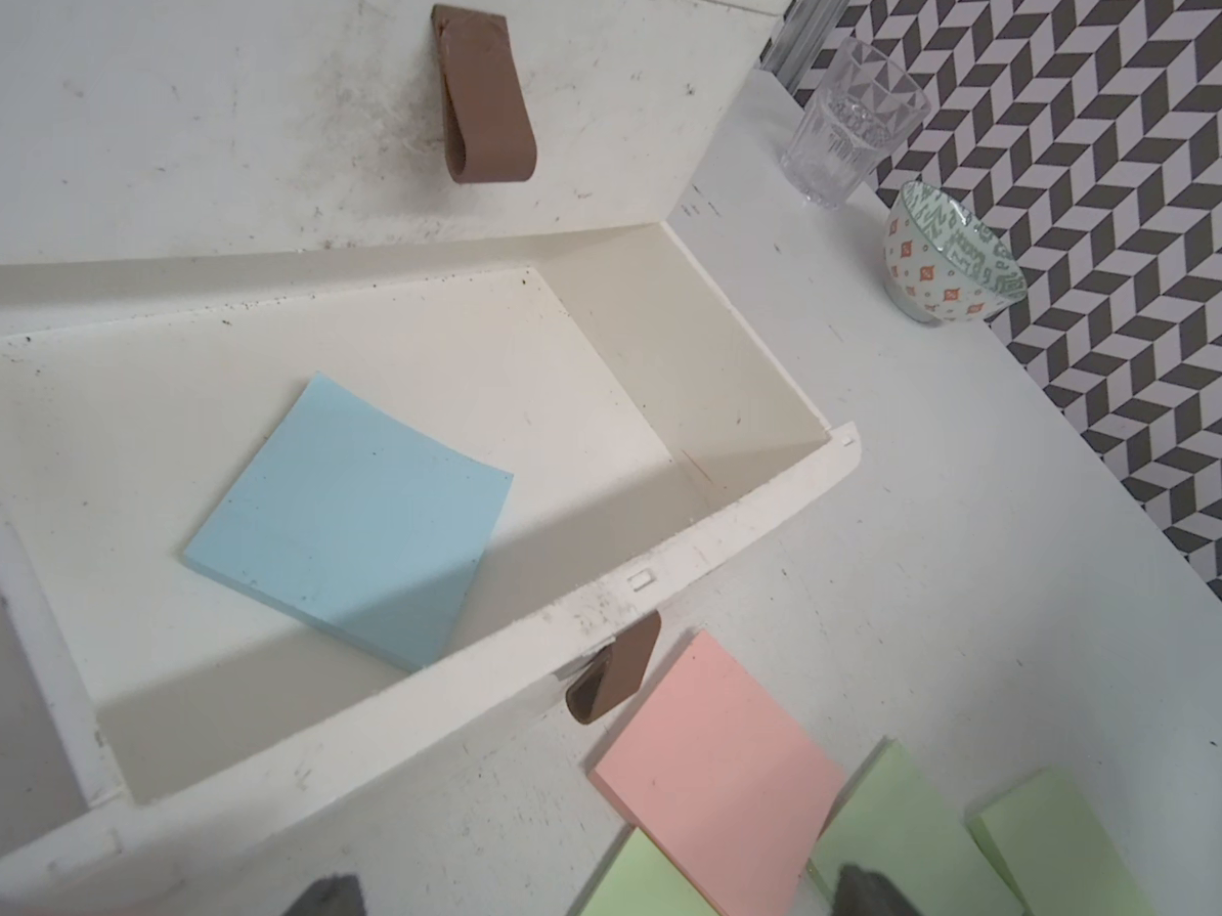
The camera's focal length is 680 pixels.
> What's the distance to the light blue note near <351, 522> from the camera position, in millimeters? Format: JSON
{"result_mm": 230}
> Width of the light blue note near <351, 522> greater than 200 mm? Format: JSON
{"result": false}
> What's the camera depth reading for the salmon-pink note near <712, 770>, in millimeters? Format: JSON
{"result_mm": 247}
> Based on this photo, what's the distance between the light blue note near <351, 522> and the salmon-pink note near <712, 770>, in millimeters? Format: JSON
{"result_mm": 150}
